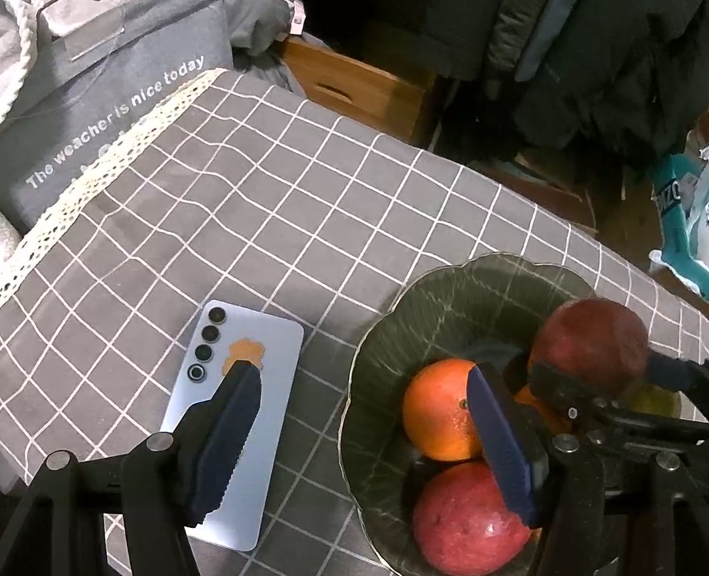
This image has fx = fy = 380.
1. How far is point 540,385 from me, looking through this camera, in m?
0.157
2. When you look at this photo, can you tell me which of the two, point 197,349 or the bowl at 426,296, is positioned farther away from the camera that took it?
bowl at 426,296
3. How long would a straight line from point 182,55 to the bowl at 426,296 be, in m?
0.342
